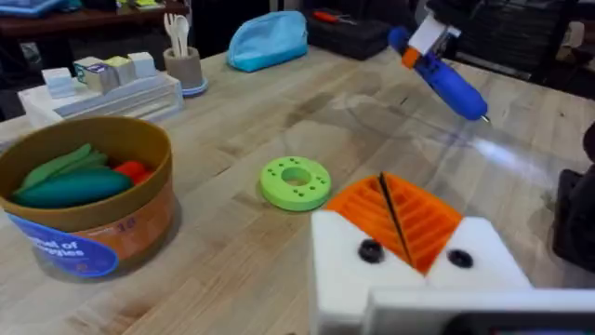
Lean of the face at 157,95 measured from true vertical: 10°
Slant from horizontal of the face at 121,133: 86°
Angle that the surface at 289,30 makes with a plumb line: 24°
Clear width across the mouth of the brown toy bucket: 13.2 cm
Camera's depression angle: 37°
